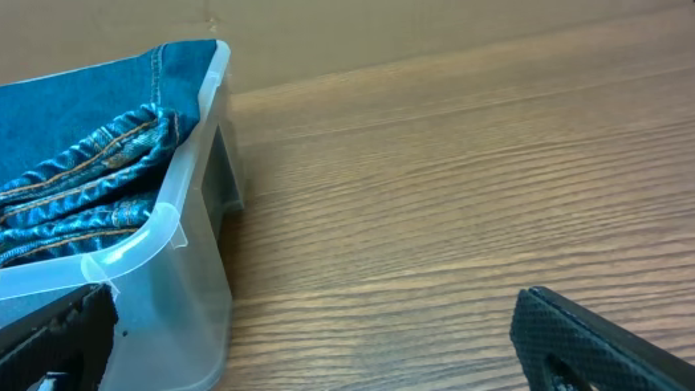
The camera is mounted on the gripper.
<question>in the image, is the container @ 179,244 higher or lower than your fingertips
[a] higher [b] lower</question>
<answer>a</answer>
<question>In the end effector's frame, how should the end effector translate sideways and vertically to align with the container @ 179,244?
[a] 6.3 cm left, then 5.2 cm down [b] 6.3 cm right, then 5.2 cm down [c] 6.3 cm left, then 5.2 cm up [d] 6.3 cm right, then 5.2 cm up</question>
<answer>a</answer>
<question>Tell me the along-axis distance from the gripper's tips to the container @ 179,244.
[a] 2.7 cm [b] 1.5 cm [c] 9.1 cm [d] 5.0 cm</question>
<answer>c</answer>
